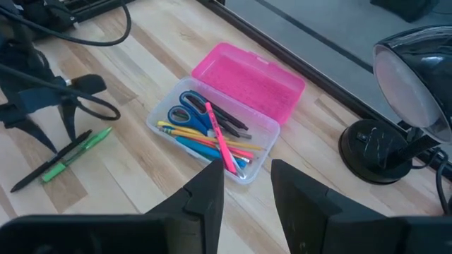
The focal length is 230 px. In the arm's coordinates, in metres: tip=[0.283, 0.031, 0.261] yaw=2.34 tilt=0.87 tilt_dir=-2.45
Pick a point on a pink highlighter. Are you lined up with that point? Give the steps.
Pink highlighter: pixel (224, 152)
Where the gripper would land if lowered straight down: (217, 228)
Gap right in the picture ~ 0.009 m
Gap up in the picture ~ 0.119 m
Picture right, in the arm's axes = (cos(yaw), sin(yaw)) = (cos(2.34), sin(2.34)) = (-0.696, 0.718)
Picture up, in the arm's axes = (-sin(yaw), cos(yaw)) = (-0.718, -0.696)
Move = gap right * picture right + gap up * picture up = 0.009 * (-0.696, 0.718) + 0.119 * (-0.718, -0.696) = (-0.092, -0.076) m
Target = tip + move = (0.283, 0.031) + (-0.092, -0.076) = (0.191, -0.045) m
Distance to move = sqrt((-0.092)**2 + (-0.076)**2) = 0.119 m
Lined up (within 0.02 m)? 0.119 >= 0.02, so no
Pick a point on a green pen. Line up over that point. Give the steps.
Green pen: pixel (97, 137)
Where the gripper would land if lowered straight down: (217, 228)
Gap right in the picture ~ -0.219 m
Gap up in the picture ~ 0.147 m
Picture right, in the arm's axes = (cos(yaw), sin(yaw)) = (cos(2.34), sin(2.34)) = (-0.696, 0.718)
Picture up, in the arm's axes = (-sin(yaw), cos(yaw)) = (-0.718, -0.696)
Move = gap right * picture right + gap up * picture up = -0.219 * (-0.696, 0.718) + 0.147 * (-0.718, -0.696) = (0.047, -0.260) m
Target = tip + move = (0.283, 0.031) + (0.047, -0.260) = (0.330, -0.229) m
Distance to move = sqrt(0.047**2 + (-0.260)**2) = 0.264 m
Already lined up (within 0.02 m)? 0.264 >= 0.02, so no
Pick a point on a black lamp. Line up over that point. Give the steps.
Black lamp: pixel (412, 53)
Where the gripper would land if lowered straight down: (217, 228)
Gap right in the picture ~ 0.166 m
Gap up in the picture ~ 0.129 m
Picture right, in the arm's axes = (cos(yaw), sin(yaw)) = (cos(2.34), sin(2.34)) = (-0.696, 0.718)
Picture up, in the arm's axes = (-sin(yaw), cos(yaw)) = (-0.718, -0.696)
Move = gap right * picture right + gap up * picture up = 0.166 * (-0.696, 0.718) + 0.129 * (-0.718, -0.696) = (-0.208, 0.029) m
Target = tip + move = (0.283, 0.031) + (-0.208, 0.029) = (0.075, 0.060) m
Distance to move = sqrt((-0.208)**2 + 0.029**2) = 0.210 m
Already lined up (within 0.02 m)? 0.210 >= 0.02, so no
